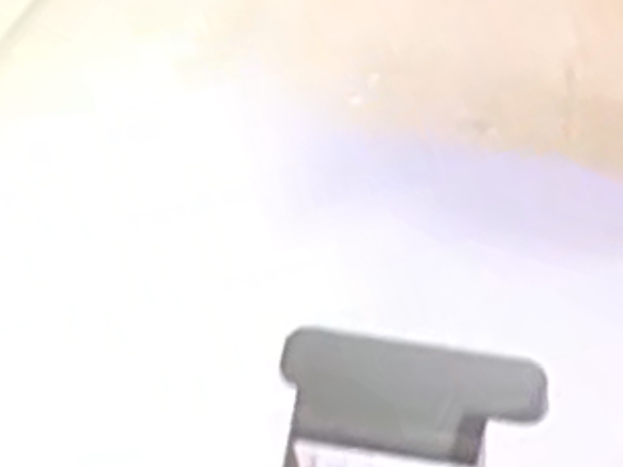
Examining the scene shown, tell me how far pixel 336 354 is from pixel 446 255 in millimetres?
98

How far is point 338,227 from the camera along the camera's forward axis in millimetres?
500

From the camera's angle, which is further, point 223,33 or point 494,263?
point 223,33

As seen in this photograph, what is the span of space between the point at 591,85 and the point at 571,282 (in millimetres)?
159

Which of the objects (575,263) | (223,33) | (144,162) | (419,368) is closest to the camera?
(419,368)

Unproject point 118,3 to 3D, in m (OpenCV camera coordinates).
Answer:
(-0.089, -0.106, 0.594)

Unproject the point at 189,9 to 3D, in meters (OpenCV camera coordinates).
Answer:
(-0.057, -0.104, 0.600)

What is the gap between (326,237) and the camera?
49.4 centimetres

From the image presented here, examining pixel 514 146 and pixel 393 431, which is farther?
pixel 514 146

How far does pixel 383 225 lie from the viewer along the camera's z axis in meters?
0.501

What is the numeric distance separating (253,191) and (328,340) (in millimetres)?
129

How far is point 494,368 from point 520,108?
20.7 cm

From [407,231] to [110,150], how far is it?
0.426 feet

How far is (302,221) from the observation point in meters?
0.503

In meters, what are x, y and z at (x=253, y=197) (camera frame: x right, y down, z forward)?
(-0.023, -0.014, 0.511)

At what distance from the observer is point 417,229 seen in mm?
499

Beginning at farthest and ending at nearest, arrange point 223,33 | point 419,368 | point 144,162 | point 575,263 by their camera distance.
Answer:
point 223,33 → point 144,162 → point 575,263 → point 419,368

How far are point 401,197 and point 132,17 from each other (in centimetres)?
16.5

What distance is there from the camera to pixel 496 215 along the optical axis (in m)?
0.504

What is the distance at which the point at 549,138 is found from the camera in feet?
1.854

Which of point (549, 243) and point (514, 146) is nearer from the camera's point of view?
point (549, 243)

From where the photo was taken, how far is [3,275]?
0.513 m

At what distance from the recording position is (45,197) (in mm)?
525
